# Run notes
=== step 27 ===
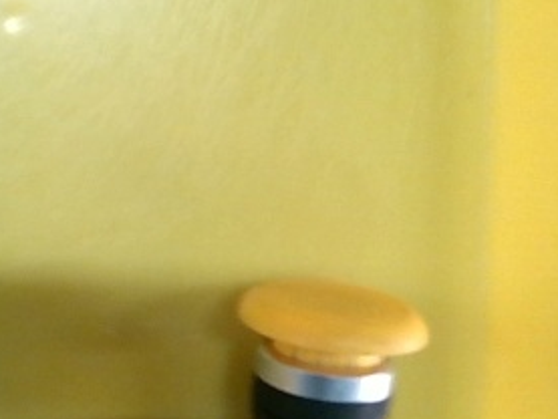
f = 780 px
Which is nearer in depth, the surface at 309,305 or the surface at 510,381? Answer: surface at 309,305
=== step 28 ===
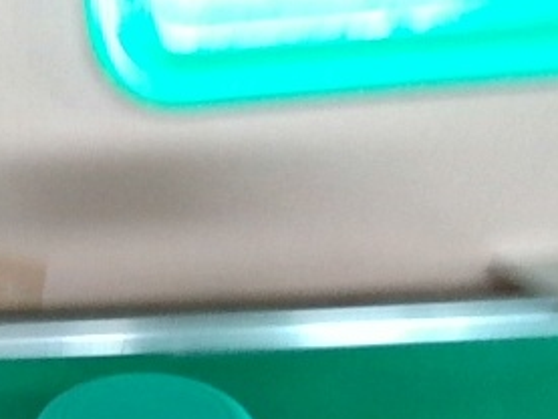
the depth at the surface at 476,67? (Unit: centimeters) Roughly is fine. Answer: 28
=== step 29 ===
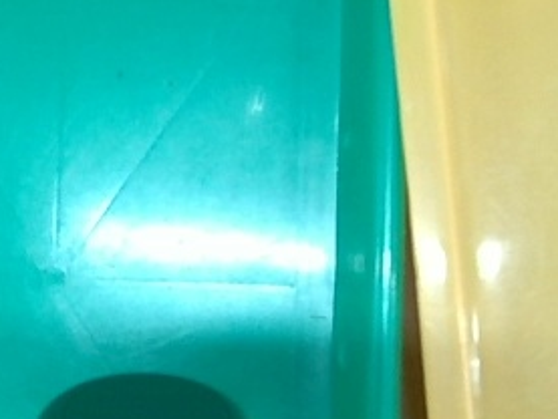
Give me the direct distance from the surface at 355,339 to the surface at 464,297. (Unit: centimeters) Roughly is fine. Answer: 4
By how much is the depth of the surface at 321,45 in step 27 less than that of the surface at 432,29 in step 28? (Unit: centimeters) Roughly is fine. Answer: 9
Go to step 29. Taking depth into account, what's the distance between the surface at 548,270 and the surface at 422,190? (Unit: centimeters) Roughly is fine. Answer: 6
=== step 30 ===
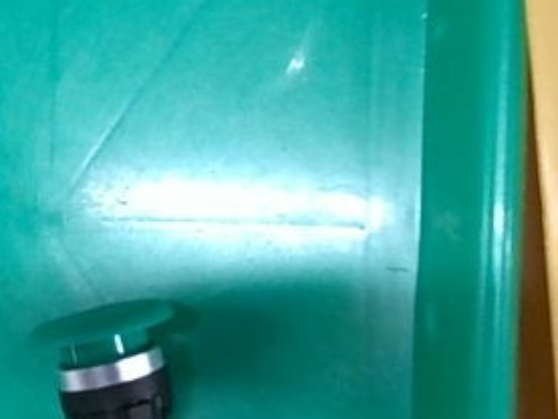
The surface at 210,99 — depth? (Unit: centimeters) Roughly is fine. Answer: 23
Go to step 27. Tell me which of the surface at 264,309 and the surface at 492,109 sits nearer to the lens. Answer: surface at 264,309
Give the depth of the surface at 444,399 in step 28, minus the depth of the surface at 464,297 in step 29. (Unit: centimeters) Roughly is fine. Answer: -4
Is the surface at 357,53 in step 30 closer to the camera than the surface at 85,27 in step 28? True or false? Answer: true
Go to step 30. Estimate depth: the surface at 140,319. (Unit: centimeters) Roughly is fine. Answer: 21
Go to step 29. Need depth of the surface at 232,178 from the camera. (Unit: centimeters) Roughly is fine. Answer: 30
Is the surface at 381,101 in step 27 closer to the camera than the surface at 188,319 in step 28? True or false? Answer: true
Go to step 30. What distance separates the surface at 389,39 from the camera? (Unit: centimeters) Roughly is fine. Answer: 23
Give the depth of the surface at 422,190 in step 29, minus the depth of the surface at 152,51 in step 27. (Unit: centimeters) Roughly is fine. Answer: 9
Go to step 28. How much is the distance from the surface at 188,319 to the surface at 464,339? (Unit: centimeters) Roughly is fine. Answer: 9
